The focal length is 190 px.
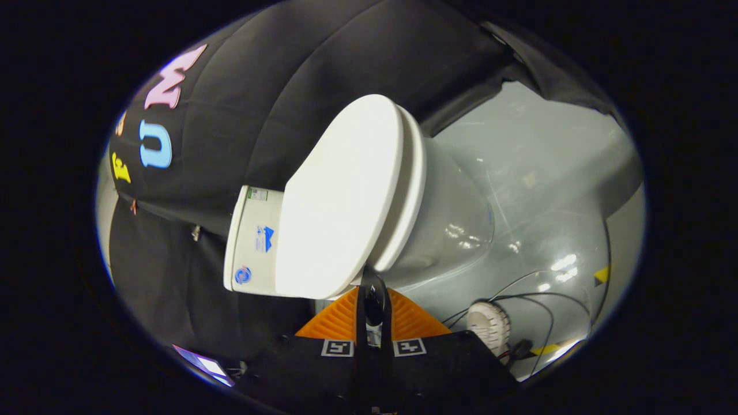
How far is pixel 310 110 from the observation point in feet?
1.525

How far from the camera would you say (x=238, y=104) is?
1.185 feet

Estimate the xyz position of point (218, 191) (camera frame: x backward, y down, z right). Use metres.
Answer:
(-0.707, -0.138, -0.779)

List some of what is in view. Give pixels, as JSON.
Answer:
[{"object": "bowl", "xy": [450, 230]}]

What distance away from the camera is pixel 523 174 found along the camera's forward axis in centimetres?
29.5

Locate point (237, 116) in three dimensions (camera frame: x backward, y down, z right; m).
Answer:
(-0.400, -0.362, -0.436)

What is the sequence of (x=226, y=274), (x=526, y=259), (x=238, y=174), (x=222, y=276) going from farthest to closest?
(x=222, y=276), (x=238, y=174), (x=226, y=274), (x=526, y=259)

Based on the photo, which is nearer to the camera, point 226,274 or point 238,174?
point 226,274

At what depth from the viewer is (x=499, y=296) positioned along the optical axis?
11.62 inches

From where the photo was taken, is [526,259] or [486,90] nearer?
[526,259]

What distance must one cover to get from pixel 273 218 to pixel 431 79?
63.2 cm

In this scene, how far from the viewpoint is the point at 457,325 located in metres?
0.346

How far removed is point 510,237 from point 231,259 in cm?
60.9

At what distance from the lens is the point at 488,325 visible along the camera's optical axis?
25.4 centimetres

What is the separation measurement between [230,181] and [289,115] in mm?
472

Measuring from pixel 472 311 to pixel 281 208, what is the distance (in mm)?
530

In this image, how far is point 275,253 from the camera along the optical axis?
0.389 m

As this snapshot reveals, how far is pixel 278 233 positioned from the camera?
411 mm
